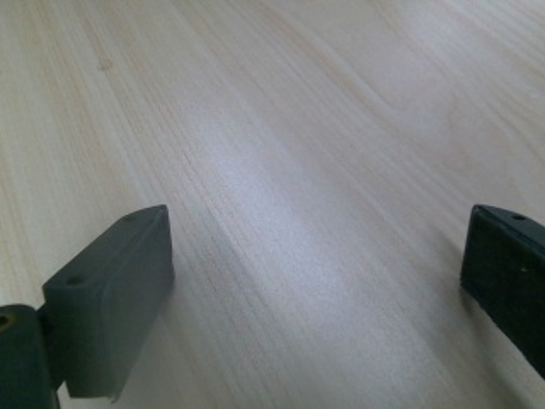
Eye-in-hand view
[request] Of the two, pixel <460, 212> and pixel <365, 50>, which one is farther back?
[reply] pixel <365, 50>
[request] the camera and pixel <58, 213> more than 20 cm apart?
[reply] no
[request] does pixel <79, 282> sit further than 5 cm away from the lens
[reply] yes
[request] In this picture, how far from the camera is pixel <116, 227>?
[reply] about 8.0 cm
